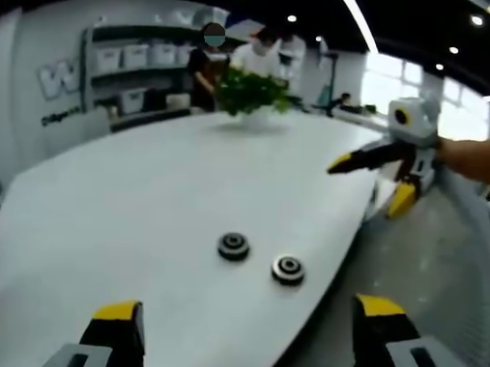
teleop here, will the small metal wheel at [233, 247] fit between the pads at 2 cm open? Yes or no?

no

